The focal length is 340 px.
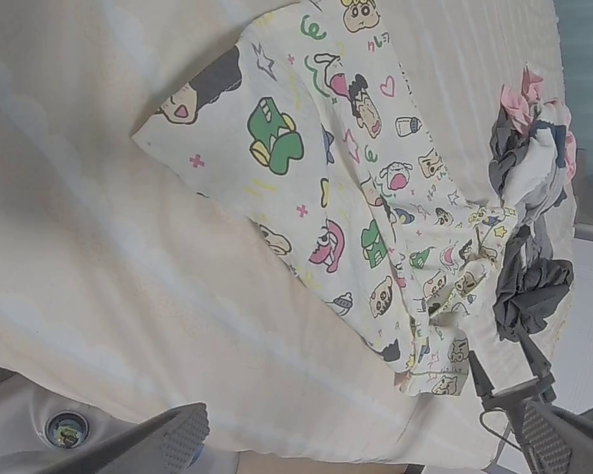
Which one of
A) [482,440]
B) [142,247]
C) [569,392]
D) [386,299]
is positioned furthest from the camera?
[569,392]

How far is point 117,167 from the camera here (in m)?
0.183

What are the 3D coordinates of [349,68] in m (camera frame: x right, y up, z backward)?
(0.045, 0.157, -0.291)

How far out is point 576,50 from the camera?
1036 mm

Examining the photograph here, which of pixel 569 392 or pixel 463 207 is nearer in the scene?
pixel 463 207

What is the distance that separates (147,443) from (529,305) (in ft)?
2.818

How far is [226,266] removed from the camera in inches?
9.44

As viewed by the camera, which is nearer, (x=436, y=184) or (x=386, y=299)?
(x=386, y=299)

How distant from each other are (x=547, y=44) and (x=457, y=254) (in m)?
0.844

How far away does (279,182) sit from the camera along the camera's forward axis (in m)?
0.209

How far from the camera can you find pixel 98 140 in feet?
0.572

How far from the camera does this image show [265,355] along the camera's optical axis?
275mm

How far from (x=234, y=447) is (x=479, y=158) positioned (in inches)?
21.67

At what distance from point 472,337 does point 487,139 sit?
1.373 feet

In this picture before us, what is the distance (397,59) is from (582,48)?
1.454 m

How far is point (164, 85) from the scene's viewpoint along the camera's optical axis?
0.635 feet

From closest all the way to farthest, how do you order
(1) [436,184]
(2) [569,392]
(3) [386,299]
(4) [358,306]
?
(4) [358,306] → (3) [386,299] → (1) [436,184] → (2) [569,392]

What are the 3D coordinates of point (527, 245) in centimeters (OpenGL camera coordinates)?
(59.9, -1.9, -74.4)

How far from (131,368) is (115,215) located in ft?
0.321

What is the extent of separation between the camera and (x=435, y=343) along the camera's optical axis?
431mm

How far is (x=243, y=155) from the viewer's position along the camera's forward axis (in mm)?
191

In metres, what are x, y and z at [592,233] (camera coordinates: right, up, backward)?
(1.744, 0.036, -1.519)

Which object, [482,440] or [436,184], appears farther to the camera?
[482,440]
